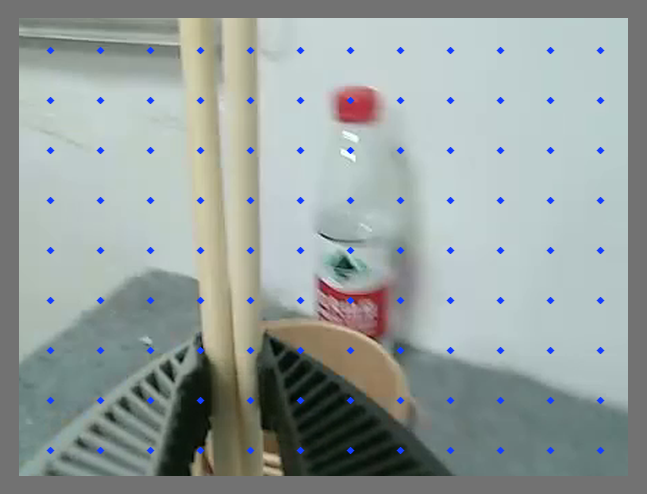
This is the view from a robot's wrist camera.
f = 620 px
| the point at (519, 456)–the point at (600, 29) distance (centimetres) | 28.4 |
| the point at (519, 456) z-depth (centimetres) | 43.8 |
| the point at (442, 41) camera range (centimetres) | 45.2 |
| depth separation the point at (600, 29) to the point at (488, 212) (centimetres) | 7.4 |
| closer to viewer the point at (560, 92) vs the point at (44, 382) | point at (560, 92) |
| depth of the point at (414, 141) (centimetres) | 48.7 |
